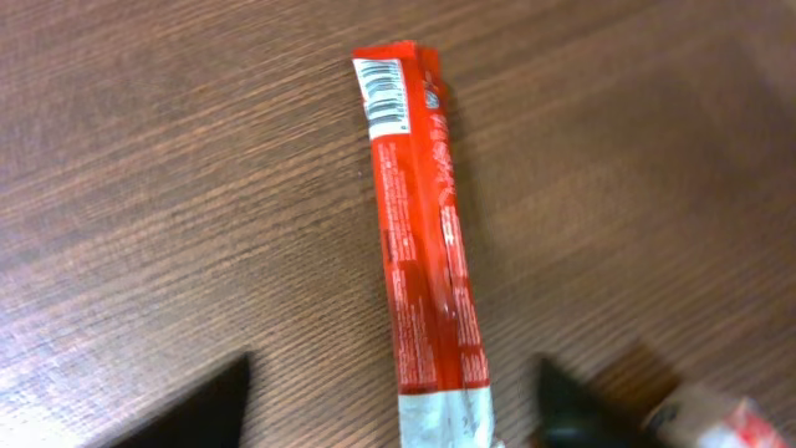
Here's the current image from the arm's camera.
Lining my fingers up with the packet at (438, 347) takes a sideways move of 13 millimetres right.
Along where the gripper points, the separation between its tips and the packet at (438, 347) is 22 millimetres.
